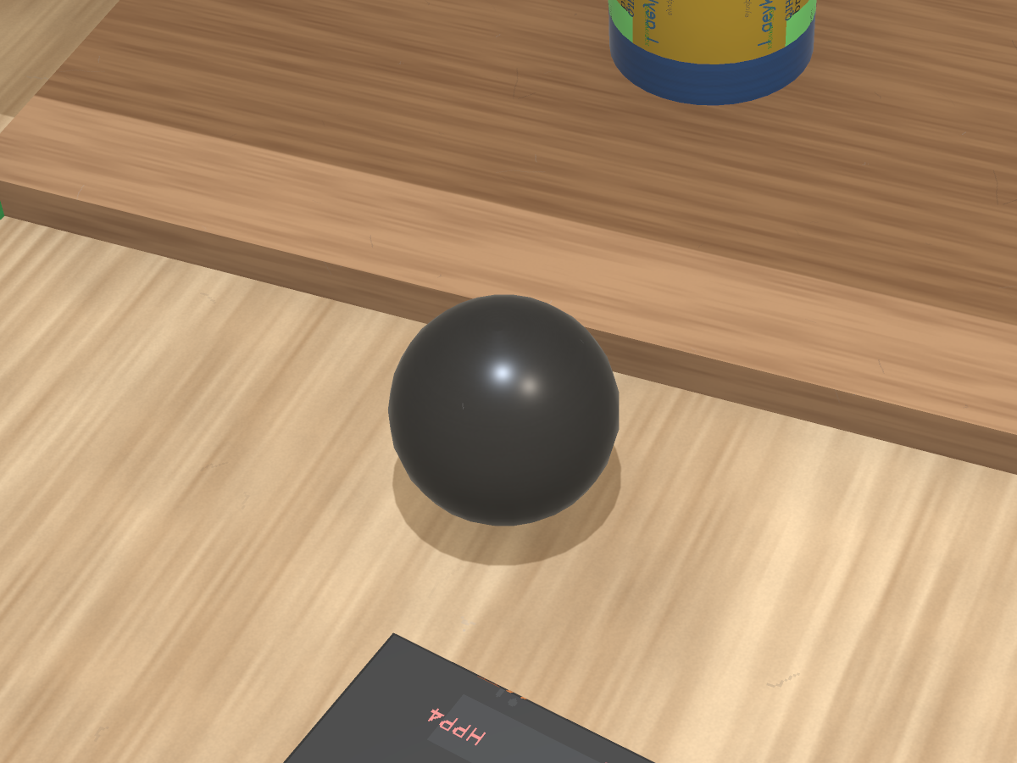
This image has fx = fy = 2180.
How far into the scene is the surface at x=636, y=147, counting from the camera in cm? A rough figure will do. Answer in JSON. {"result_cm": 63}
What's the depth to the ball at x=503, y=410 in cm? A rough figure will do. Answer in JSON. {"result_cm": 51}
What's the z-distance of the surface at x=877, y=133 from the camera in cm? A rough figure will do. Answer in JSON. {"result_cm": 63}
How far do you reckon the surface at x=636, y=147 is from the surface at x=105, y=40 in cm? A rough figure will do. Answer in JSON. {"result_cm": 17}
